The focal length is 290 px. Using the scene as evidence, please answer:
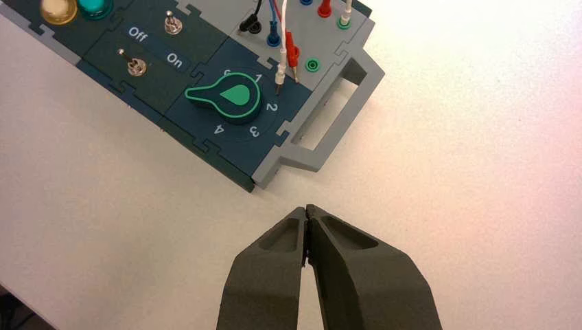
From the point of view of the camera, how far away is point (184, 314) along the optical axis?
1.055 ft

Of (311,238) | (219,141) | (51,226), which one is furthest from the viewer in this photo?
(51,226)

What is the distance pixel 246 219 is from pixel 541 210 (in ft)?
1.178

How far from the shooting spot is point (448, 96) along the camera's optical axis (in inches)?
14.77

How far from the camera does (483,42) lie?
390mm

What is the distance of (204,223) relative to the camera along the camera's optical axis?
338 millimetres

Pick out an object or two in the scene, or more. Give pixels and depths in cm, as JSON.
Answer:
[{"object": "green knob", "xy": [230, 97], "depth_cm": 25.1}, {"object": "red plug", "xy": [291, 48], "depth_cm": 27.1}, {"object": "black plug", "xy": [252, 26], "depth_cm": 28.3}, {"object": "loose white-tipped plug", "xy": [281, 75], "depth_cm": 25.4}]

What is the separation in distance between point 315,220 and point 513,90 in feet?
1.329

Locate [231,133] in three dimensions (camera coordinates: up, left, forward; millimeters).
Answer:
(28, 53, 267)

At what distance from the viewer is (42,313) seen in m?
0.320

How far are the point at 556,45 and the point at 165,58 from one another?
499 mm

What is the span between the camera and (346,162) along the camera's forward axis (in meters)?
0.357

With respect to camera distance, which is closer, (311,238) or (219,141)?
(311,238)

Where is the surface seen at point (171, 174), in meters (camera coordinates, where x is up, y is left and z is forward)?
(-0.014, 0.140, 0.347)

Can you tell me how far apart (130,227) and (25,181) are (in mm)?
139

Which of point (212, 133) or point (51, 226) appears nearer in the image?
point (212, 133)

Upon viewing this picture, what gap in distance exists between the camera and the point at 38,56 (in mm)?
368

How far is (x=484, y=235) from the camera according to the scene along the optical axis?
1.138 feet
